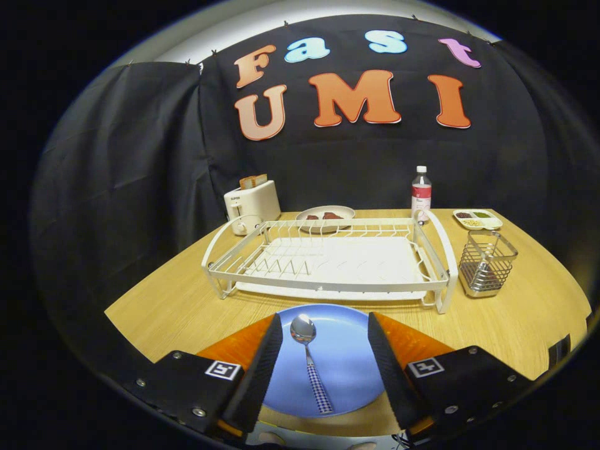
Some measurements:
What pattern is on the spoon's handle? It has a dark and white checkered pattern.
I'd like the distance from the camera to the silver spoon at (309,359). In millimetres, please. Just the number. 204
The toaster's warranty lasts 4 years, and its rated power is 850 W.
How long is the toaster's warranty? The toaster's warranty lasts 4 years.
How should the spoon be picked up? Gently, by its patterned handle.
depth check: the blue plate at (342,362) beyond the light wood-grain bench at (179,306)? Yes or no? No
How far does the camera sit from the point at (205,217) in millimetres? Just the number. 1023
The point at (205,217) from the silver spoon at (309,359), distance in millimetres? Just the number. 999
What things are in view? Dish rack, toaster, plates, spoon, bottle, wire basket, divided tray, wall letters.
